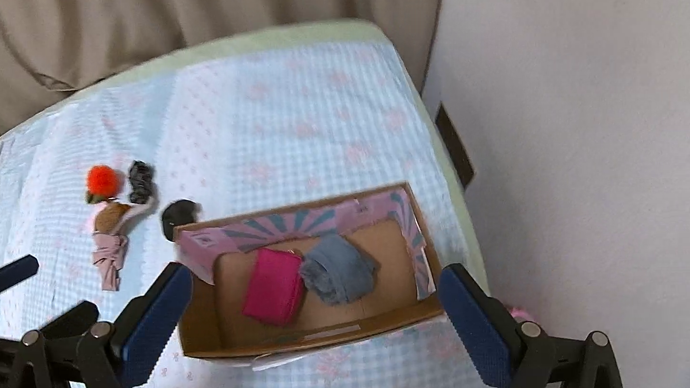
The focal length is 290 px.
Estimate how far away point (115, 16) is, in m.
0.591
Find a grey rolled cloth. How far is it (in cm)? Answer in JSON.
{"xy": [338, 274], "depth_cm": 32.5}
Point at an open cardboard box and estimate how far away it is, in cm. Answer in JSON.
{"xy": [426, 313], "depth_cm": 26.8}
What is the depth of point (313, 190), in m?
0.454
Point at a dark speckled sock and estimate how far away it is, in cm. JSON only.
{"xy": [141, 182], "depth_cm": 47.7}
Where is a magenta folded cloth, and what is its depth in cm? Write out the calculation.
Position in the image: (272, 286)
Edges: (248, 280), (303, 294)
Size in pixels = √((303 - 248)² + (294 - 280)²) = 57 px
True size ≈ 7.2 cm
Depth = focal length · true size / size in pixels = 290 · 7.2 / 57 = 36.6 cm
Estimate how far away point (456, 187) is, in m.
0.440
